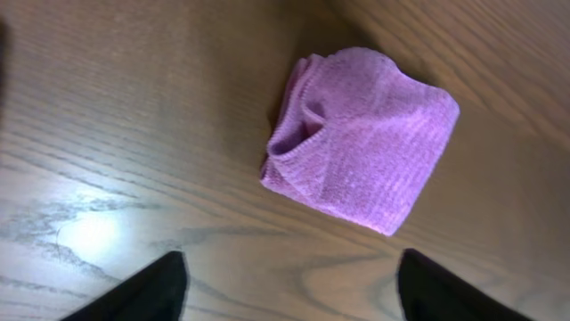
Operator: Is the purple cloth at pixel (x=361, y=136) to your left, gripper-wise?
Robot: No
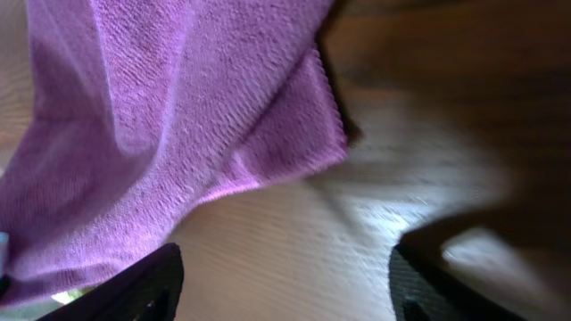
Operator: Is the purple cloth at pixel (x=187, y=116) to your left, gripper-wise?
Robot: Yes
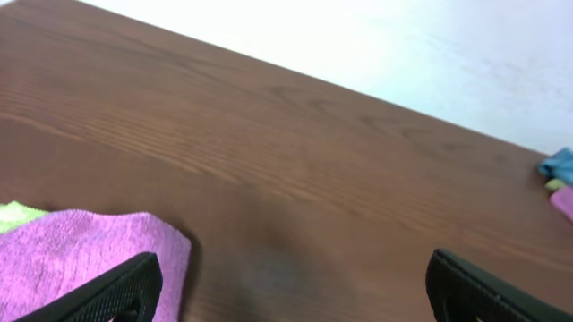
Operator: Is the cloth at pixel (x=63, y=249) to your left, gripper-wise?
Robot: Yes
